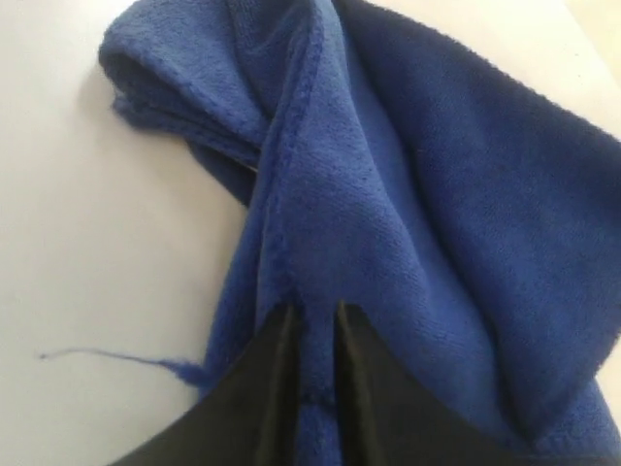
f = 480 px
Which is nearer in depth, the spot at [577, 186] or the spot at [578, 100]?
the spot at [577, 186]

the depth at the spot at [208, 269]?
5.6 in

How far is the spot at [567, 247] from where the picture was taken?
6.4 in

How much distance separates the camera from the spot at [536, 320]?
6.2 in

